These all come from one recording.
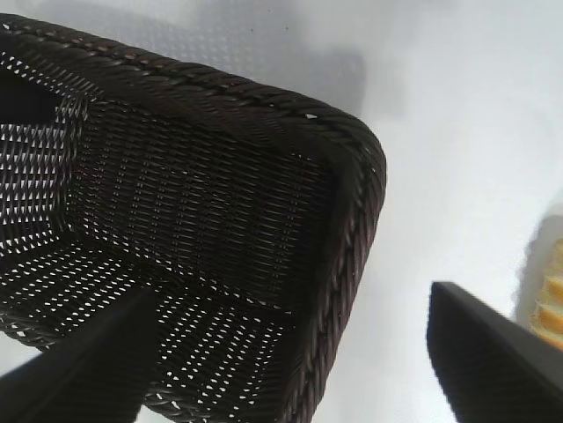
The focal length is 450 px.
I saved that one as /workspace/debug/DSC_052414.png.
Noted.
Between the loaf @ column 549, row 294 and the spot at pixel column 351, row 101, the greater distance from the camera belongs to the spot at pixel column 351, row 101.
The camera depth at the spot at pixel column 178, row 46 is 34 centimetres.
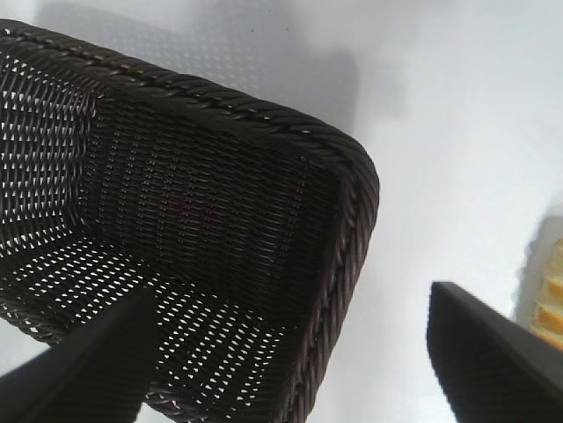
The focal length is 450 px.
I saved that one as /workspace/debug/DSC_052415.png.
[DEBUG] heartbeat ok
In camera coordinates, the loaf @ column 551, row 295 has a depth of 25 centimetres.
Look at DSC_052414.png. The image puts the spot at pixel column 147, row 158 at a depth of 35 centimetres.
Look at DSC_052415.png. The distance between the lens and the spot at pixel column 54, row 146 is 36 centimetres.
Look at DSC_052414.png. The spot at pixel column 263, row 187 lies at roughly 32 centimetres from the camera.
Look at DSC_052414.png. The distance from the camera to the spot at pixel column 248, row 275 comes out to 33 centimetres.
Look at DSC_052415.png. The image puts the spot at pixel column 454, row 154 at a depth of 29 centimetres.
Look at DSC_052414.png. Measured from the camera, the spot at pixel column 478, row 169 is 28 centimetres away.
